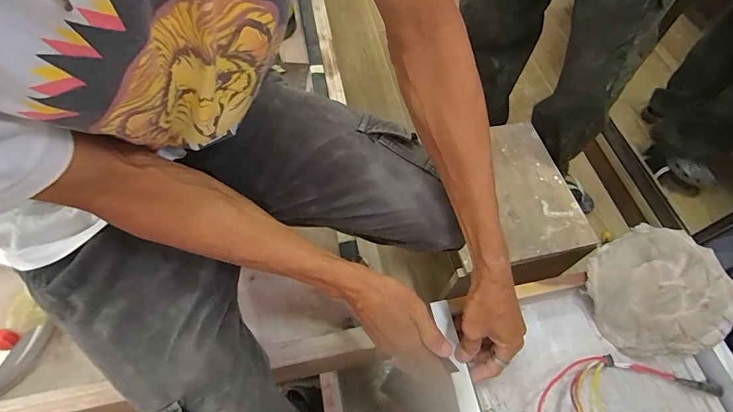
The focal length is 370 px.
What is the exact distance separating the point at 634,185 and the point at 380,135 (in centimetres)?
104.3

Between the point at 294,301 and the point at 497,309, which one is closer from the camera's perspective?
the point at 497,309

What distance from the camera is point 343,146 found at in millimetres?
421

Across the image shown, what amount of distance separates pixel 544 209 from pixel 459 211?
1.678ft

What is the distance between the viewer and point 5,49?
177 millimetres

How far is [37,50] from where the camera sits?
185mm

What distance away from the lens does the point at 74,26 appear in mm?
184

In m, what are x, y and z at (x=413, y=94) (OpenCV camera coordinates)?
(0.045, -0.105, 0.348)

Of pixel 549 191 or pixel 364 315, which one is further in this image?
pixel 549 191

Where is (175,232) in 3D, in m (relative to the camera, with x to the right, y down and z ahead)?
(-0.167, 0.023, 0.338)

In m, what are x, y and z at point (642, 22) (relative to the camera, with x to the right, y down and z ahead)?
(0.468, -0.311, 0.604)

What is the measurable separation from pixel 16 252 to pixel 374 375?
740 mm

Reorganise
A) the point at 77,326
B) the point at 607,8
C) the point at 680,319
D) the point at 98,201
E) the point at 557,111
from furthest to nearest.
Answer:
1. the point at 557,111
2. the point at 607,8
3. the point at 680,319
4. the point at 77,326
5. the point at 98,201

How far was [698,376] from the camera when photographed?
0.454m

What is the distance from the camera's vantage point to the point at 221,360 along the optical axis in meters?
0.409

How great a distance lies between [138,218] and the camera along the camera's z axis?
32.4 centimetres

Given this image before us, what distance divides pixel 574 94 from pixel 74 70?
812mm

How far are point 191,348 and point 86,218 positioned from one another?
6.44 inches

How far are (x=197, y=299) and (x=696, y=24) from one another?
87.35 inches

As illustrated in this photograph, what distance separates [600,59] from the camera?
0.654 meters

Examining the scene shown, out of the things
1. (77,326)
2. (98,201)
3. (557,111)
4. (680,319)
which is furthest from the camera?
(557,111)

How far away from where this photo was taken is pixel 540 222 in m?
0.790

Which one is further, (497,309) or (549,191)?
(549,191)
